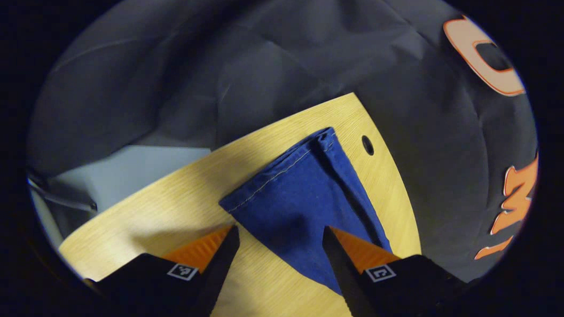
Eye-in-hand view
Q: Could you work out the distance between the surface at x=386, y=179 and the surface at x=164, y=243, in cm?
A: 48.8cm
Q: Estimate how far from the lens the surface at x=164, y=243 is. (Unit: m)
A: 0.111m
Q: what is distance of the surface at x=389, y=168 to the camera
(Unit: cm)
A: 42.7cm
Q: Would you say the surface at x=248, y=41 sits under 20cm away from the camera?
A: no
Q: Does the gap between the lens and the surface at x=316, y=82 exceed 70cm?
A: no
